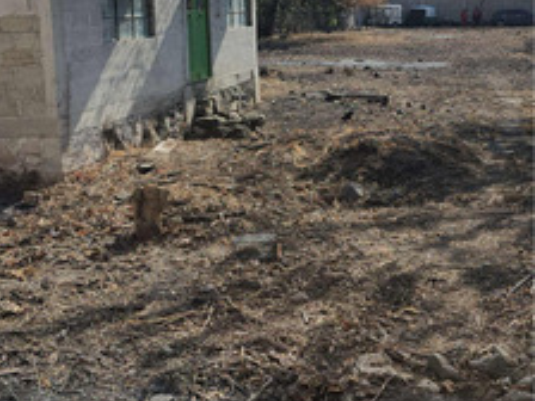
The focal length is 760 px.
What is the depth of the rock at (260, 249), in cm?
615.6
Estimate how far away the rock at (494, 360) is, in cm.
397.9
